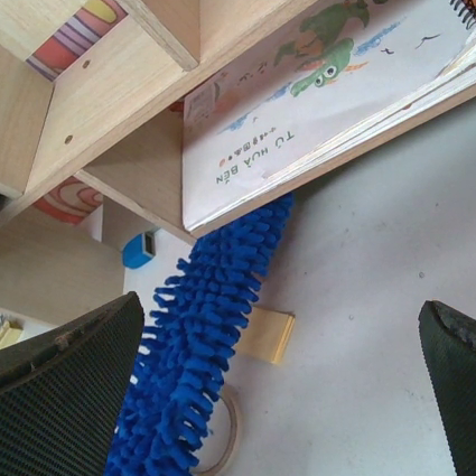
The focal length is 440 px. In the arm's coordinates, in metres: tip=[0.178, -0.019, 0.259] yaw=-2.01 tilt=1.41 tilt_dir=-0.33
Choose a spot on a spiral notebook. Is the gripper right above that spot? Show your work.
Spiral notebook: pixel (378, 53)
Where the gripper would land: (467, 417)
Offset right in the image ≈ 0.011 m (as if seen from straight overhead; perspective puts the point's pixel left of the landing spot)
Offset up in the image ≈ 0.252 m
Image right, in the arm's axes = (cos(yaw), sin(yaw)) = (cos(-2.01), sin(-2.01)) = (-0.425, -0.905)
Image up, in the arm's axes = (-sin(yaw), cos(yaw)) = (0.905, -0.425)
Move = offset right × image right + offset up × image up = 0.011 × (-0.425, -0.905) + 0.252 × (0.905, -0.425) = (0.223, -0.117) m
Goal = tip + move = (0.178, -0.019) + (0.223, -0.117) = (0.401, -0.136) m
Length of the move = √(0.223² + (-0.117)²) = 0.252 m
Lined up (within 0.02 m)? 0.252 ≥ 0.02, so no
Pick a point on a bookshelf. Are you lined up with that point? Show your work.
Bookshelf: pixel (21, 134)
Where the gripper would land: (467, 417)
Offset right in the image ≈ -0.258 m
Offset up in the image ≈ 0.205 m
Image right, in the arm's axes = (cos(yaw), sin(yaw)) = (cos(-2.01), sin(-2.01)) = (-0.425, -0.905)
Image up, in the arm's axes = (-sin(yaw), cos(yaw)) = (0.905, -0.425)
Move = offset right × image right + offset up × image up = -0.258 × (-0.425, -0.905) + 0.205 × (0.905, -0.425) = (0.295, 0.146) m
Goal = tip + move = (0.178, -0.019) + (0.295, 0.146) = (0.473, 0.127) m
Length of the move = √(0.295² + 0.146²) = 0.329 m
Lined up (within 0.02 m)? 0.329 ≥ 0.02, so no
